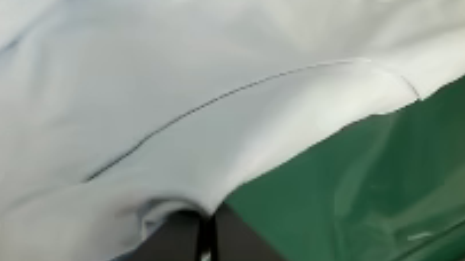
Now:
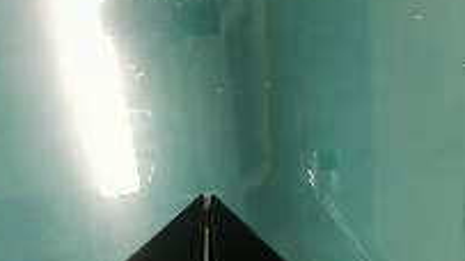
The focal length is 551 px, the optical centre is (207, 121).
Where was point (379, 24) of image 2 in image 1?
out of view
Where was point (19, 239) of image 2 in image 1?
out of view
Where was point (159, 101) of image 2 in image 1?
out of view
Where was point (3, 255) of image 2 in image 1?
out of view
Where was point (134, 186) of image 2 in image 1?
out of view
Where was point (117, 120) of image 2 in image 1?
out of view
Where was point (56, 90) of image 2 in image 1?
out of view
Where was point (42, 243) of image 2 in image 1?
out of view
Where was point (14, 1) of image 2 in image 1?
out of view
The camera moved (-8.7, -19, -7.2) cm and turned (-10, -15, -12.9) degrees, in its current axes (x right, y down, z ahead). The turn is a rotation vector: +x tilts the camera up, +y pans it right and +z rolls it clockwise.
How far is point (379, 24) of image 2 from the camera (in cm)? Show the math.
Match in image 1: out of view, so can't triangulate
Depth by eye ≈ 33.5 cm
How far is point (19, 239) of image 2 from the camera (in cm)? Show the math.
Match in image 1: out of view, so can't triangulate
Depth by eye ≈ 36.3 cm
